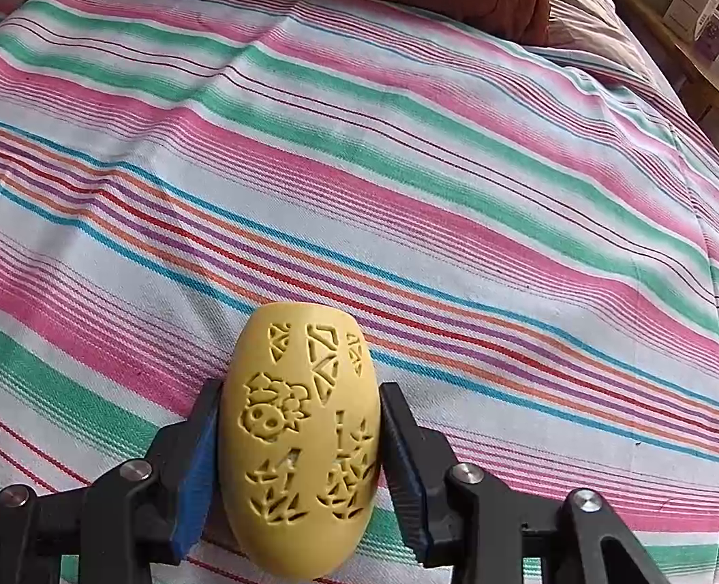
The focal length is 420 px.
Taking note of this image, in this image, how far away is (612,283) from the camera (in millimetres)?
176

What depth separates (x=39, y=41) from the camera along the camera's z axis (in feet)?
0.53

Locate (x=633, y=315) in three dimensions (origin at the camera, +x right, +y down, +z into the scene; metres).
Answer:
(0.134, 0.012, 0.171)

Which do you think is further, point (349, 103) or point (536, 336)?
point (349, 103)

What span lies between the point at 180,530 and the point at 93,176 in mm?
134

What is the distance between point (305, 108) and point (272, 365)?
0.13 metres

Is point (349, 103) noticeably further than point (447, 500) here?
Yes

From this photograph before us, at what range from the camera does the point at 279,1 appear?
222mm

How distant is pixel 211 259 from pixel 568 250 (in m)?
0.15

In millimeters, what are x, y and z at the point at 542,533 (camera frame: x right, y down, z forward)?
(39, 48, 69)

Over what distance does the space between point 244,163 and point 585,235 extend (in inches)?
6.40

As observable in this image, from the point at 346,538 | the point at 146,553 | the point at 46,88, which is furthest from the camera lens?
the point at 46,88

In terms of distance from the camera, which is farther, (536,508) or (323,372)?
(323,372)

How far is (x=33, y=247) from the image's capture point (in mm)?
115

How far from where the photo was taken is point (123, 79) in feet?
0.53

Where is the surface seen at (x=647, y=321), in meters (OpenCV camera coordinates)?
(0.144, 0.015, 0.172)

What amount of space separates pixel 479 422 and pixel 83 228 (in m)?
0.15

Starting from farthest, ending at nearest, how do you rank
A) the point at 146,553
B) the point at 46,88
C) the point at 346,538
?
the point at 46,88 → the point at 346,538 → the point at 146,553

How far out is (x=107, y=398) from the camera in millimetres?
102

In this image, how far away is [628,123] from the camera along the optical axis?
262 mm

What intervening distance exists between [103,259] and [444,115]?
0.17 metres

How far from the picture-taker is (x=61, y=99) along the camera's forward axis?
0.15 meters

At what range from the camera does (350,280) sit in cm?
14.3
